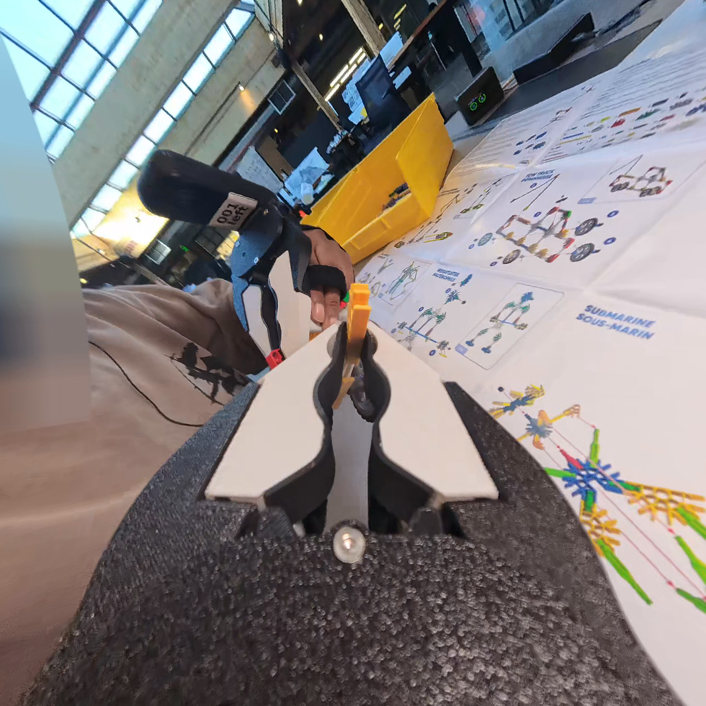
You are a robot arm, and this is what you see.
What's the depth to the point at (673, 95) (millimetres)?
250
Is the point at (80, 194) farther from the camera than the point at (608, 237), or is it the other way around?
point at (80, 194)
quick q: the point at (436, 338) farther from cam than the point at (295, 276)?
yes
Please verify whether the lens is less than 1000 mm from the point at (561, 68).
yes
